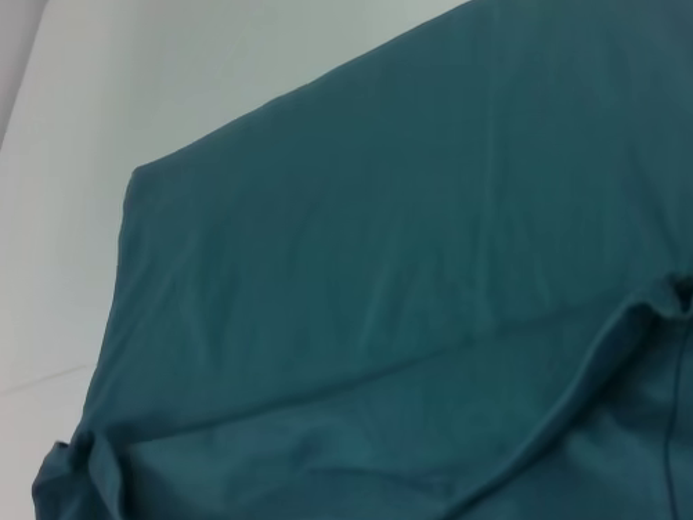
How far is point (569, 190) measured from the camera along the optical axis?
433 millimetres

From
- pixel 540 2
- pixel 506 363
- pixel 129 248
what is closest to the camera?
pixel 506 363

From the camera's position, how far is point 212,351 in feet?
1.92

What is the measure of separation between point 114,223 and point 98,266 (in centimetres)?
4.2

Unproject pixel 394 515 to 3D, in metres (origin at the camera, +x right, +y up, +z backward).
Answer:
(0.024, -0.127, -0.419)

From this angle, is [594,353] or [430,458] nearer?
[594,353]

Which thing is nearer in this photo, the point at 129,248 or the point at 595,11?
the point at 595,11

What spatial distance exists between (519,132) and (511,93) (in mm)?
30

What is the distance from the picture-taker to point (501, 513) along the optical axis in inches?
14.92

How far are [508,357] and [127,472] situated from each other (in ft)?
1.00

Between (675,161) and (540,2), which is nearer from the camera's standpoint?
(675,161)

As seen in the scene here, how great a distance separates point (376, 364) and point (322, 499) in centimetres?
7.9

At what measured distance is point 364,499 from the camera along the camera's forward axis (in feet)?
1.43

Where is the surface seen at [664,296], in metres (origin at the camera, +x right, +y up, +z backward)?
(0.128, -0.015, -0.336)

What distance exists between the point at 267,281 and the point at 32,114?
586 millimetres

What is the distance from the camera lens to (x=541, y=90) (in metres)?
0.47

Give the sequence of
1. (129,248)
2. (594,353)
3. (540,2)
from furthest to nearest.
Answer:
1. (129,248)
2. (540,2)
3. (594,353)

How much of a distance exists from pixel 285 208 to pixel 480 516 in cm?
28.1

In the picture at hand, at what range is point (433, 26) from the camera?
1.843 feet

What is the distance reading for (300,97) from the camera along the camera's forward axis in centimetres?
63.9

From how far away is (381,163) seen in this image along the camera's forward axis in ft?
1.78

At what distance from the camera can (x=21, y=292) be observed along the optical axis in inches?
33.16

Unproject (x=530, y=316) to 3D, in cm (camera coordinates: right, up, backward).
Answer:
(9.2, -2.8, -41.7)
